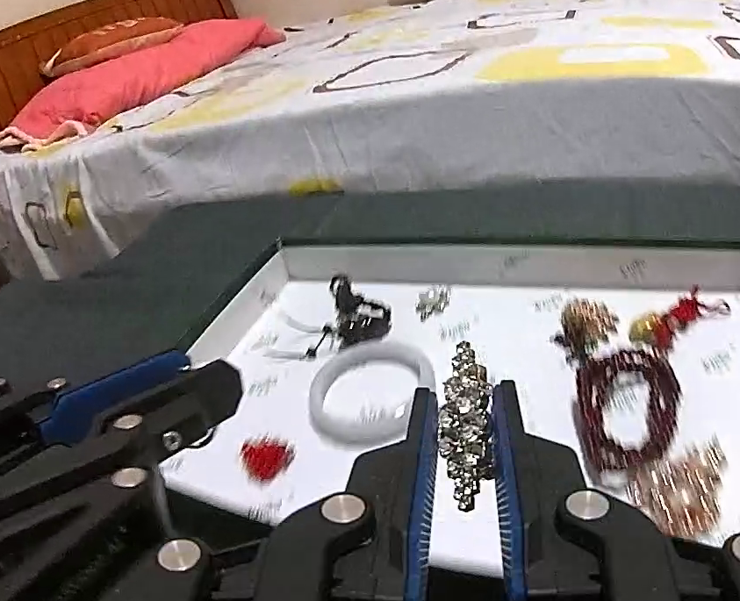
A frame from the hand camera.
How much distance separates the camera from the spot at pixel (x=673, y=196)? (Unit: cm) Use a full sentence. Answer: In camera coordinates, the spot at pixel (x=673, y=196) has a depth of 41.7 cm.
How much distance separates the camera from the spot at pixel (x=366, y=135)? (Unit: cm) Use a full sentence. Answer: The depth of the spot at pixel (x=366, y=135) is 58.3 cm.
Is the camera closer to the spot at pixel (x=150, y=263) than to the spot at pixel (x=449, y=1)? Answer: yes
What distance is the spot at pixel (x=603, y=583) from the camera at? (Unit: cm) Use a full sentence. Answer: The camera's distance to the spot at pixel (x=603, y=583) comes out to 6.0 cm.
